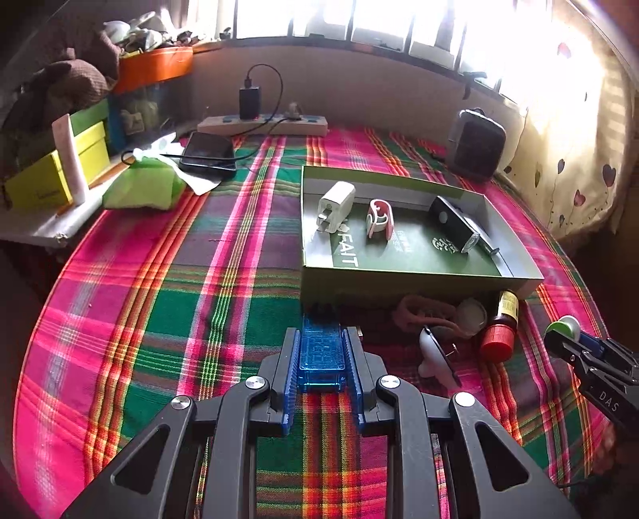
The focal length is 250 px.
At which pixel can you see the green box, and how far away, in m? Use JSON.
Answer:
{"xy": [399, 279], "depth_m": 0.152}

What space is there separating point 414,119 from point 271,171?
449 mm

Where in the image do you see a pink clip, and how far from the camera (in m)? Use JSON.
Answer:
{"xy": [380, 220], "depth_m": 0.224}

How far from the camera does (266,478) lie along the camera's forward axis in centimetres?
9.2

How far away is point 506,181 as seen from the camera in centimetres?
44.5

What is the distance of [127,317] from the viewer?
0.141 meters

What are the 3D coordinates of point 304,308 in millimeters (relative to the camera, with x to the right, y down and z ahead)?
(-10, 26, 170)

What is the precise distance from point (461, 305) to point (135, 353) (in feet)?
0.774

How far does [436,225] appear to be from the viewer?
25.3 cm

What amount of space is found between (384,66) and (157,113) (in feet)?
1.733

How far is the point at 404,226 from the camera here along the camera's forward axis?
9.50 inches

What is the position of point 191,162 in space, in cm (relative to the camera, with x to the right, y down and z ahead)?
(-15.2, -13.0, 24.4)

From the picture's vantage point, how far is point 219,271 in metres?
0.181

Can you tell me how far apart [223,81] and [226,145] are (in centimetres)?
31.1

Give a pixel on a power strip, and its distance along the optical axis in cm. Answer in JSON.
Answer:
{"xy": [263, 125], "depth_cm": 39.2}

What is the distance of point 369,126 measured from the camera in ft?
1.724

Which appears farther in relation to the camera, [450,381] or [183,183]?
[183,183]

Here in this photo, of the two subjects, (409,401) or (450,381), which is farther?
(450,381)

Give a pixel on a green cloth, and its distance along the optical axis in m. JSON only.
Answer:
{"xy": [144, 187], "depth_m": 0.198}

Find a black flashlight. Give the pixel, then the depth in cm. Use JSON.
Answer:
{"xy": [455, 223], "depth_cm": 22.6}

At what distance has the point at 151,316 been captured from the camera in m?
0.146

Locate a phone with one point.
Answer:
(208, 153)

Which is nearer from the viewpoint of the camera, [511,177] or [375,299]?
[375,299]
